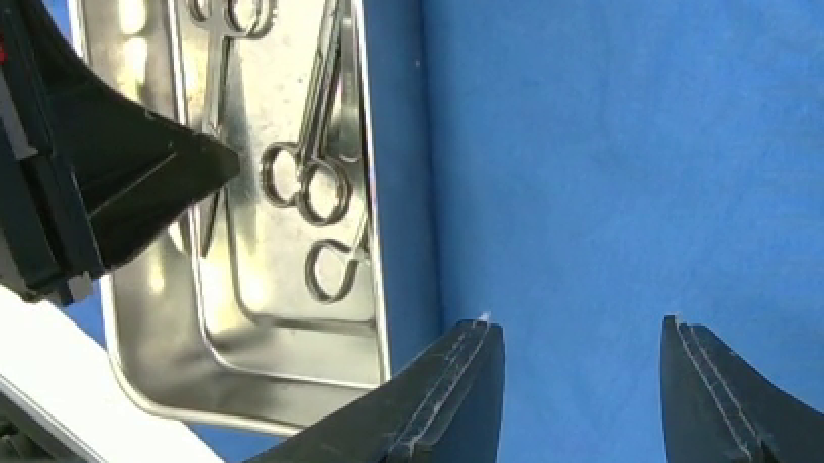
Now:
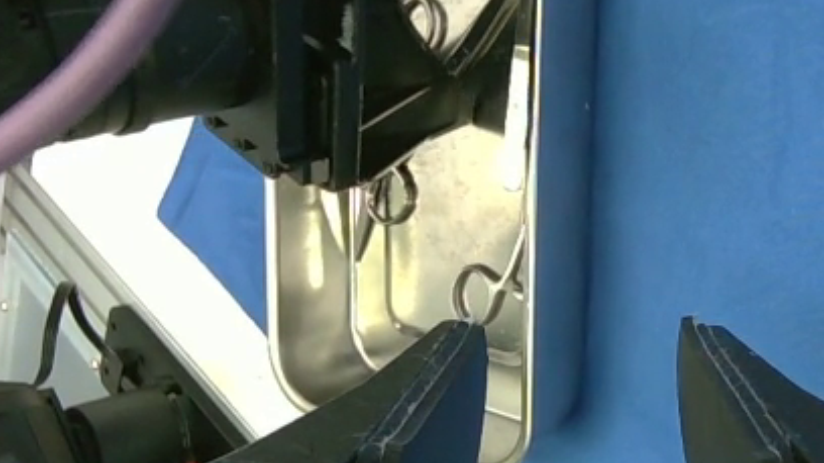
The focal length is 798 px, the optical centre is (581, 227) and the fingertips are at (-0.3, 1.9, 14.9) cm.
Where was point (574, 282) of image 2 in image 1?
[421, 239]
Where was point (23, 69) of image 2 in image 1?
out of view
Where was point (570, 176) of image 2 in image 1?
[408, 134]
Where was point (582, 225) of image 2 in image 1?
[424, 183]
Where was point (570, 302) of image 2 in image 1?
[419, 259]
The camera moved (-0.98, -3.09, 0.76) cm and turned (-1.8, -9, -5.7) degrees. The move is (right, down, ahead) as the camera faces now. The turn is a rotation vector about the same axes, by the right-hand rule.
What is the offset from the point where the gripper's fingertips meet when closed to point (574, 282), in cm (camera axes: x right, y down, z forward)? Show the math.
Same point in image 1: (421, 239)
Lens distortion: small
With the camera's turn undone = (421, 239) rotated by (1.8, 9, 5.7) degrees = (549, 204)
Disparity in y = 204 - 282 = -78 px
Pixels from centre = 204 - 227 = -23 px
Depth = (focal length * move down - pixels from centre * move ahead) / disparity = (798 * (-3.09) - (-23) * 0.76) / (-78) = (-2465.82 - (-17.48)) / (-78) = -2448.34 / (-78) = 31.4 cm
Right of the camera = (x - centre x) * depth / focal length = (574 - 581) * 31.4 / 798 = -0.3 cm
Down from the camera = (y - centre y) * depth / focal length = (282 - 227) * 31.4 / 798 = 2.2 cm
Offset = (right, down, depth) - fingertips = (-0.3, 2.2, 31.4) - (-0.3, 1.9, 14.9) = (0.0, 0.3, 16.5) cm
If I closed now, would that point be between the fingertips? no
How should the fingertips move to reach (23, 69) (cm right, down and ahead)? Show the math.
Same point in image 1: out of view, so can't triangulate
Estimated depth ≈ 19.8 cm
Right of the camera ≈ -14.1 cm
Down from the camera ≈ -4.0 cm
Offset = (right, down, depth) - fingertips = (-14.1, -4.0, 19.8) - (-0.3, 1.9, 14.9) = (-13.8, -5.9, 4.9) cm
If I closed now, would that point be between the fingertips? no
